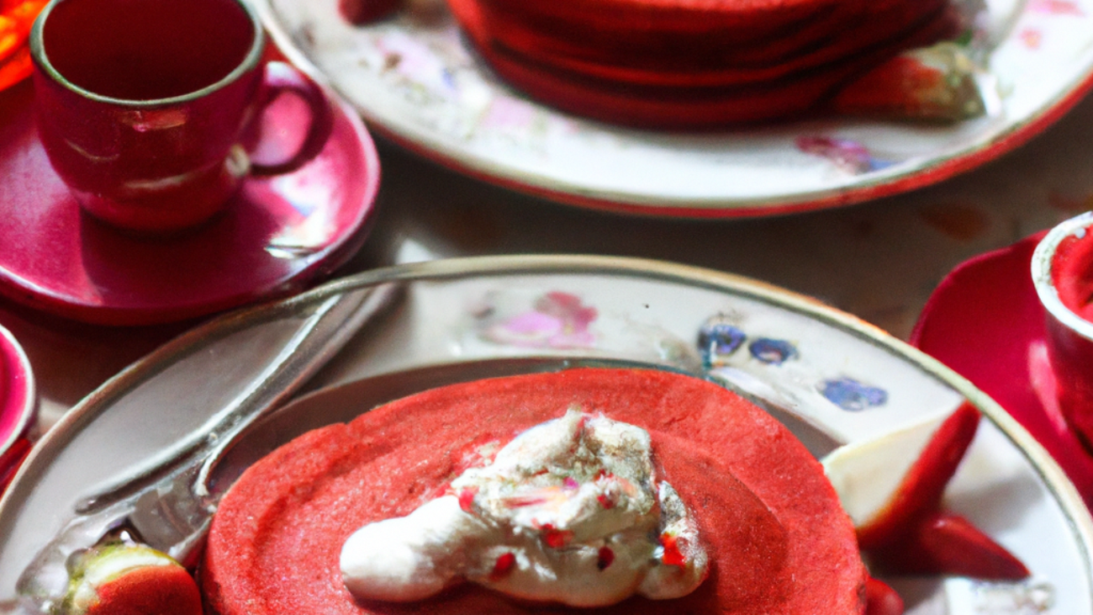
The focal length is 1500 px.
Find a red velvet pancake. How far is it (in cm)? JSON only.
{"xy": [430, 446], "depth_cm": 30.7}
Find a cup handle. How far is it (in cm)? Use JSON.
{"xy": [315, 104], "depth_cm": 37.1}
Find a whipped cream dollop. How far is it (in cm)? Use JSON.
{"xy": [541, 524], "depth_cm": 27.6}
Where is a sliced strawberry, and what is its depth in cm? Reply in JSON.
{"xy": [949, 552], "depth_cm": 30.2}
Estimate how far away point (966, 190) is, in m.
0.402
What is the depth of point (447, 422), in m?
0.312
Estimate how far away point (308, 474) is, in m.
0.302
